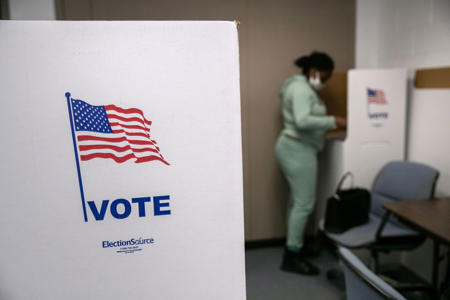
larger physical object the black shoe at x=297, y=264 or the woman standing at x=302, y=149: The woman standing
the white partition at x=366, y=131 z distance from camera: 3.05 meters
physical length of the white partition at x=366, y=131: 1.28 meters
